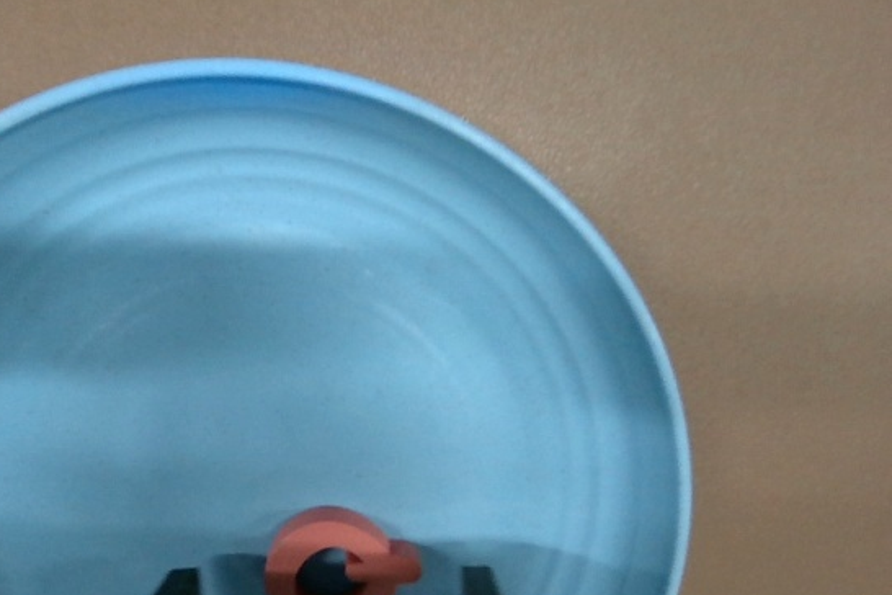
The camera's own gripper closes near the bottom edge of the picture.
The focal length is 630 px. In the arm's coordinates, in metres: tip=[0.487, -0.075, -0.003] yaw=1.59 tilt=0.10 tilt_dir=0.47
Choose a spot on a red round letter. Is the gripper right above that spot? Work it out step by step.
Red round letter: pixel (332, 572)
Spot straight below the gripper: (331, 590)
Gap right in the picture ≈ 0.000 m
Gap up in the picture ≈ 0.008 m
Picture right, in the arm's axes = (cos(yaw), sin(yaw)) = (cos(1.59), sin(1.59)) = (-0.019, 1.000)
Picture up, in the arm's axes = (-sin(yaw), cos(yaw)) = (-1.000, -0.019)
Move = gap right × picture right + gap up × picture up = 0.000 × (-0.019, 1.000) + 0.008 × (-1.000, -0.019) = (-0.008, 0.000) m
New position = tip + move = (0.487, -0.075) + (-0.008, 0.000) = (0.479, -0.075) m
Distance to move = √((-0.008)² + 0.000²) = 0.008 m
Lined up (within 0.02 m)? 0.008 < 0.02, so yes
